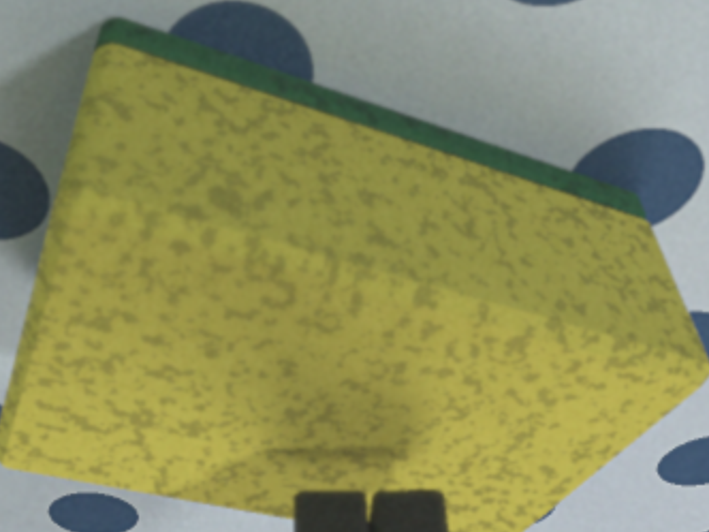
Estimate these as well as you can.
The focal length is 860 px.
measured depth of point x=60, y=364 (metres): 0.11
Distance (point x=24, y=362, point x=295, y=315) (metres): 0.04
the sponge at x=329, y=302 z distance from camera (metres): 0.11
point x=417, y=283 z distance from camera (metres): 0.11
viewer distance to point x=233, y=41 (metres): 0.12
point x=665, y=289 distance to camera (metres): 0.13
